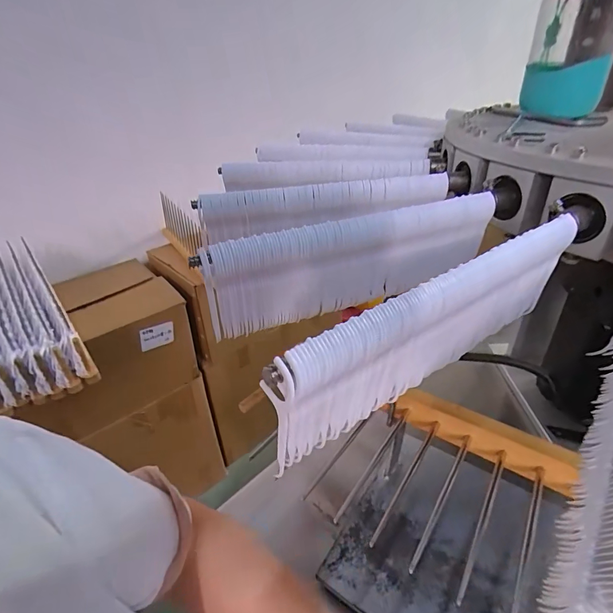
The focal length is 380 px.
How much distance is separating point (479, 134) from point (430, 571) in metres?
0.385

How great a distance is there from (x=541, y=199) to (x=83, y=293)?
3.611ft

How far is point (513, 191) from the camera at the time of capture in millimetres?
275

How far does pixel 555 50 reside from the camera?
398 mm

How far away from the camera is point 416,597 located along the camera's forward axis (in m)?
0.323

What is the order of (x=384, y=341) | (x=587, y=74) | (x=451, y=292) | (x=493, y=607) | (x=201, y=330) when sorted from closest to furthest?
(x=384, y=341)
(x=451, y=292)
(x=493, y=607)
(x=587, y=74)
(x=201, y=330)

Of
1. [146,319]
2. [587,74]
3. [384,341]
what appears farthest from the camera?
[146,319]

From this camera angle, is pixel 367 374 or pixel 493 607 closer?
pixel 367 374

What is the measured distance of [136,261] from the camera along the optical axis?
46.18 inches

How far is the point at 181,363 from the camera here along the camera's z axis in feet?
3.627

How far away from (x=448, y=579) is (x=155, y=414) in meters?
0.940

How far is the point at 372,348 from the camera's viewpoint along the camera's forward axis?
0.152 metres

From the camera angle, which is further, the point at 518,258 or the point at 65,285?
the point at 65,285

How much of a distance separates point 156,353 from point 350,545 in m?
0.824

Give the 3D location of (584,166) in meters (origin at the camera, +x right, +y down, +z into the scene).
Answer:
(0.173, -0.087, 0.236)

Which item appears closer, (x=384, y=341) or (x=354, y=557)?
(x=384, y=341)

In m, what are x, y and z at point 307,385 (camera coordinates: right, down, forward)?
(0.000, 0.029, 0.140)

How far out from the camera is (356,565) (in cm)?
34.5

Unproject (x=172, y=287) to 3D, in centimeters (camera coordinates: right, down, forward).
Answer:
(-38.1, -5.3, 107.7)

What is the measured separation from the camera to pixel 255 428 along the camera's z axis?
129.1cm

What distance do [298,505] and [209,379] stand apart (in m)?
0.858

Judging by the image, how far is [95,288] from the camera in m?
1.051

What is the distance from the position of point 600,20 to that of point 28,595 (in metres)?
0.606
